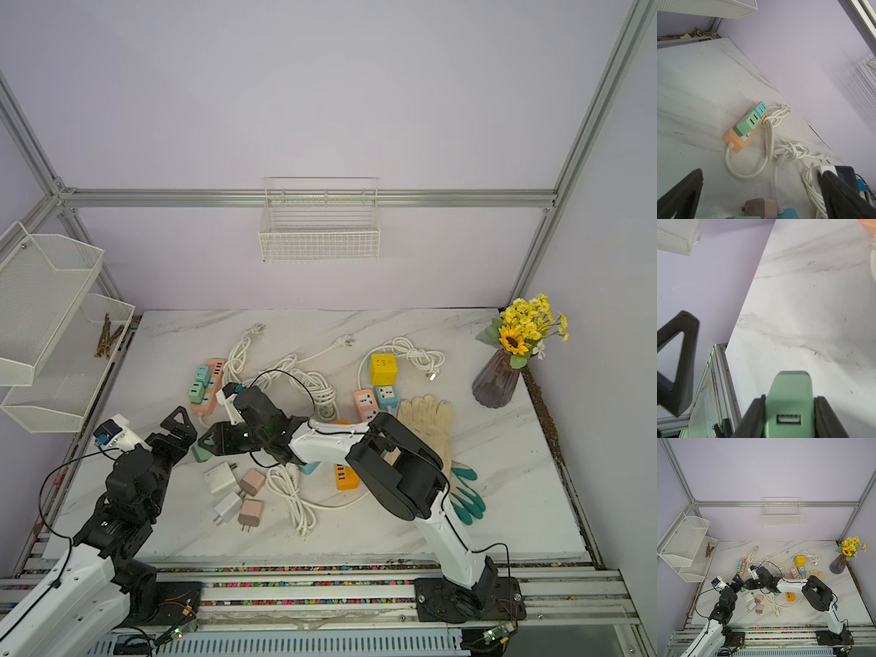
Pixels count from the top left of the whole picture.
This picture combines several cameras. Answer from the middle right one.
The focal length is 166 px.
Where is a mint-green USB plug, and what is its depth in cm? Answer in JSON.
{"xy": [790, 385], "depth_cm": 9.7}
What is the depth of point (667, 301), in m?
0.390
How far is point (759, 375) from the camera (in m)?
0.285
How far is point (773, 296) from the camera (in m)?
0.297
